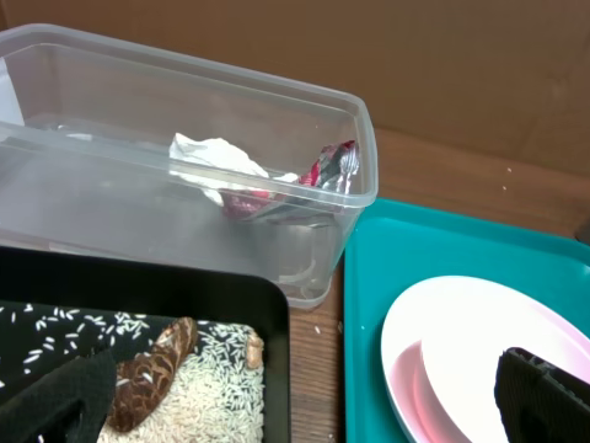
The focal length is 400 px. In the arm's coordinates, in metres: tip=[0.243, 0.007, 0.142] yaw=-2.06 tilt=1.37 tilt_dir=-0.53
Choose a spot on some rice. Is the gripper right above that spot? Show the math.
Rice: pixel (209, 411)
Where the gripper would land: below the image
Error right in the image: about -0.022 m
Error up in the image: about 0.058 m
Image right, in the arm's axes = (cos(yaw), sin(yaw)) = (cos(-2.06), sin(-2.06)) = (-0.470, -0.883)
Image up, in the arm's axes = (-sin(yaw), cos(yaw)) = (0.883, -0.470)
Move = error right * image right + error up * image up = -0.022 * (-0.470, -0.883) + 0.058 * (0.883, -0.470) = (0.062, -0.008) m
Target = tip + move = (0.243, 0.007) + (0.062, -0.008) = (0.305, -0.001) m
Distance to move = sqrt(0.062^2 + (-0.008)^2) = 0.063 m
Lined up (within 0.02 m)? 0.063 >= 0.02, so no
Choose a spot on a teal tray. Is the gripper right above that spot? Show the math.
Teal tray: pixel (413, 244)
Where the gripper would land: below the image
Error right in the image: about 0.140 m
Error up in the image: about 0.246 m
Image right, in the arm's axes = (cos(yaw), sin(yaw)) = (cos(-2.06), sin(-2.06)) = (-0.470, -0.883)
Image up, in the arm's axes = (-sin(yaw), cos(yaw)) = (0.883, -0.470)
Move = error right * image right + error up * image up = 0.140 * (-0.470, -0.883) + 0.246 * (0.883, -0.470) = (0.151, -0.239) m
Target = tip + move = (0.243, 0.007) + (0.151, -0.239) = (0.394, -0.232) m
Distance to move = sqrt(0.151^2 + (-0.239)^2) = 0.283 m
Lined up (within 0.02 m)? 0.283 >= 0.02, so no
